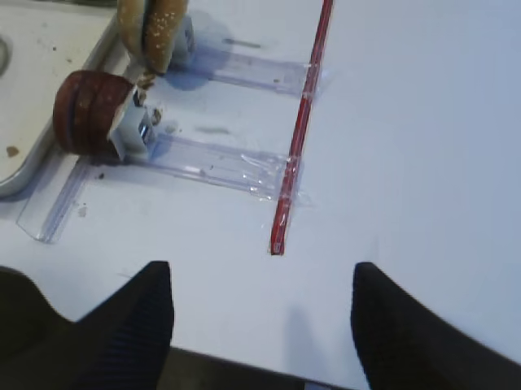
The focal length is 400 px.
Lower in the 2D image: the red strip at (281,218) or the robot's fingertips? The robot's fingertips are lower in the 2D image.
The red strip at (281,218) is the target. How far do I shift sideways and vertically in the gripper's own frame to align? Move the gripper 1.6 centimetres to the right and 6.6 centimetres down.
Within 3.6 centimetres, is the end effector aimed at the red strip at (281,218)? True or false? False.
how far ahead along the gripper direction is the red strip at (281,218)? 17.8 centimetres more.
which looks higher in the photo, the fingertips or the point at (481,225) In the photo, the point at (481,225) appears higher than the fingertips.
